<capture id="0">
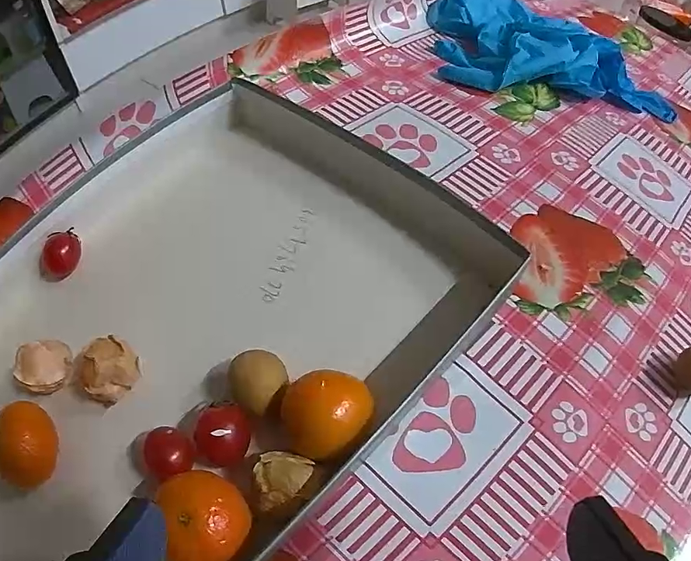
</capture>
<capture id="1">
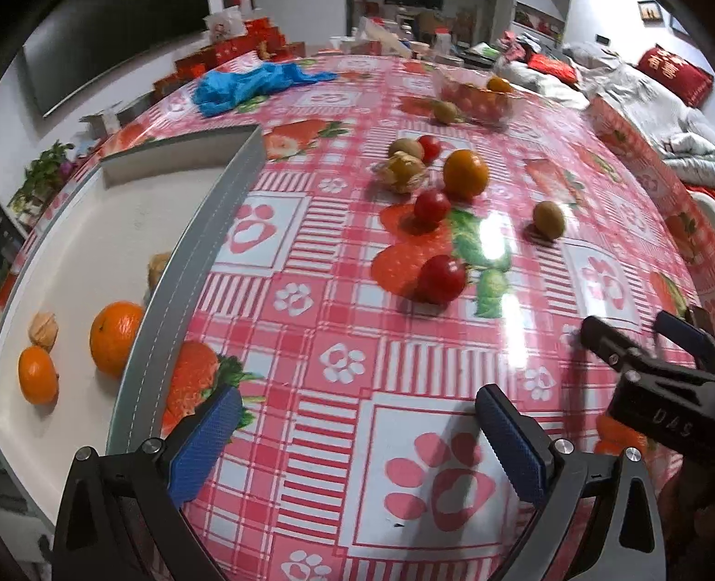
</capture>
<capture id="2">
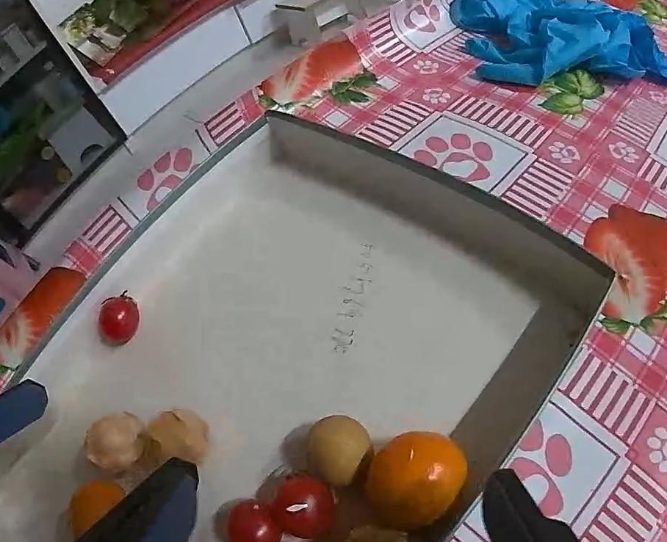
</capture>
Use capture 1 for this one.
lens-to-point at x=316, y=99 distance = 296 mm.
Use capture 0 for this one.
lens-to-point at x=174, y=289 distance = 229 mm.
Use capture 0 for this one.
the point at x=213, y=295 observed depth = 226 mm.
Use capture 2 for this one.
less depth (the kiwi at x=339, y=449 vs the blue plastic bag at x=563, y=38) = The kiwi.
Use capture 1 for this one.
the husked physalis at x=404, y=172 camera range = 168 mm.
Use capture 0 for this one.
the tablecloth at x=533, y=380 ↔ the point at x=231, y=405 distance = 133 mm.
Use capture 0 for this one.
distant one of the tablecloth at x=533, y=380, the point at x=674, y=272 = The point at x=674, y=272.
